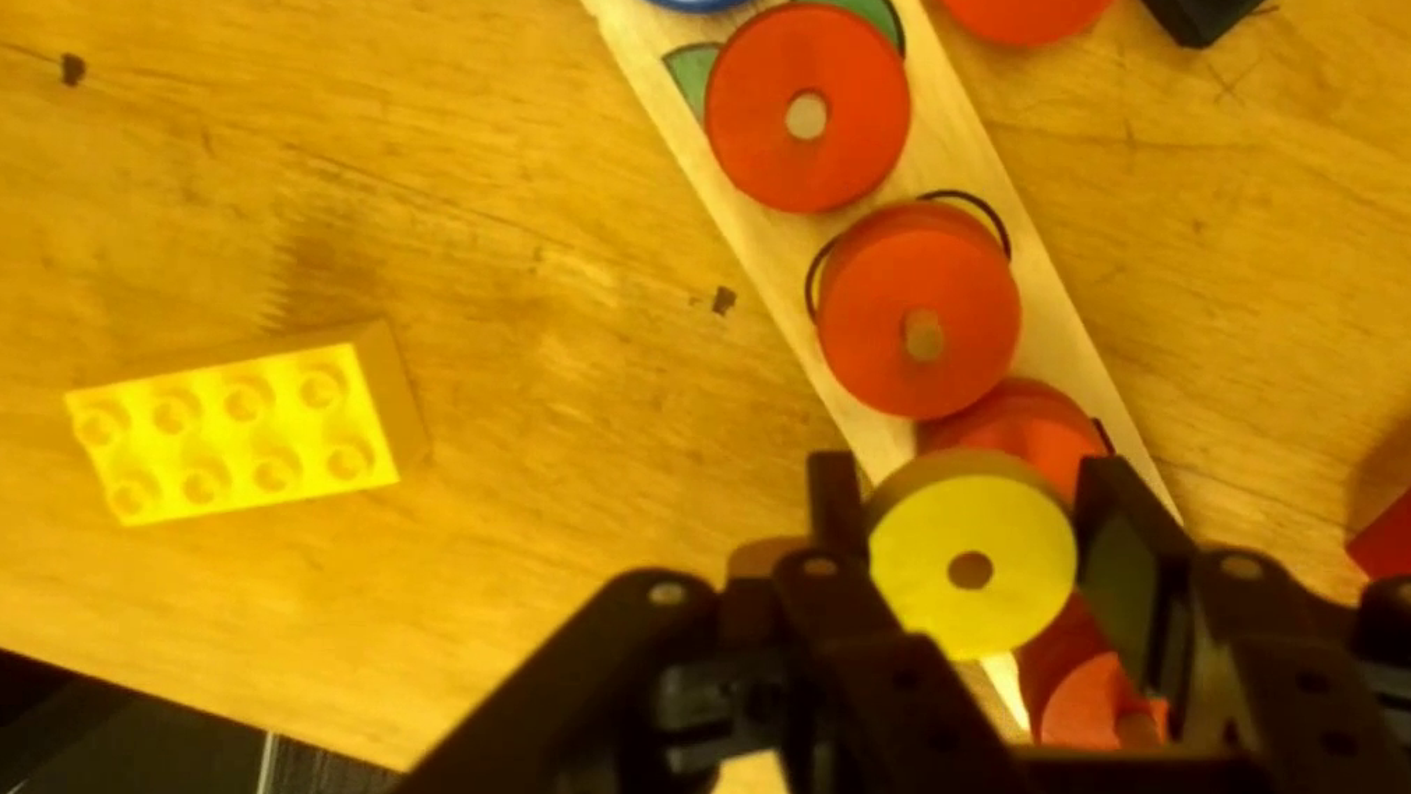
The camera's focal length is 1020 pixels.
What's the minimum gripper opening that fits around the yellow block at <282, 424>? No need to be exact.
Approximately 0.03 metres.
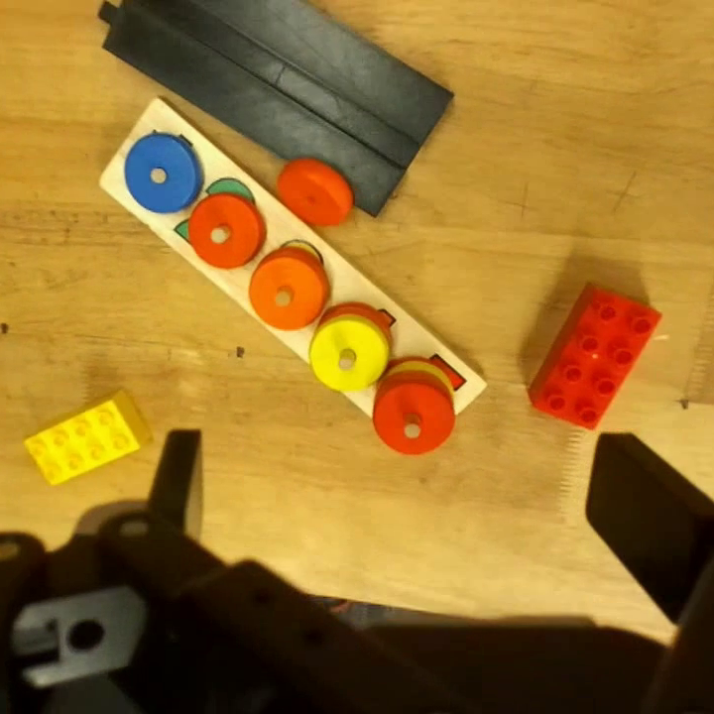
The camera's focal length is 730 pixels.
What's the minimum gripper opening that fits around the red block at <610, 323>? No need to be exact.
Approximately 0.03 metres.
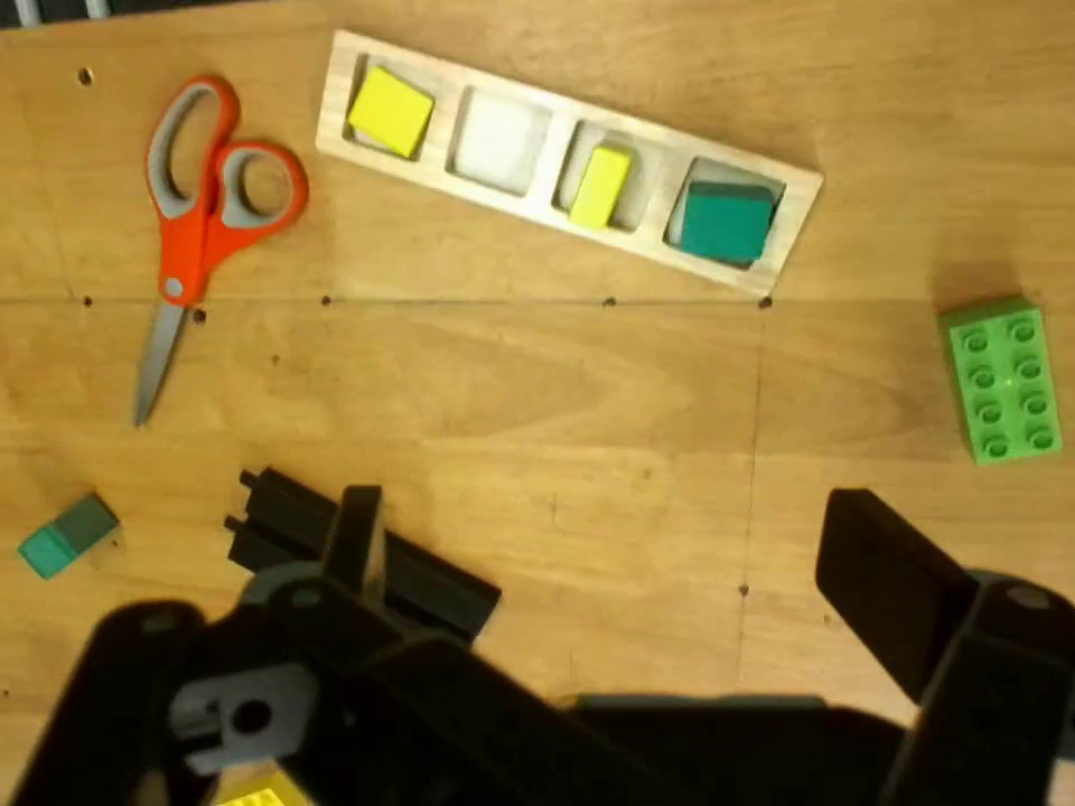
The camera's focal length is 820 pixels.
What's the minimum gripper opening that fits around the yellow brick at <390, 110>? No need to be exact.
Approximately 0.03 metres.
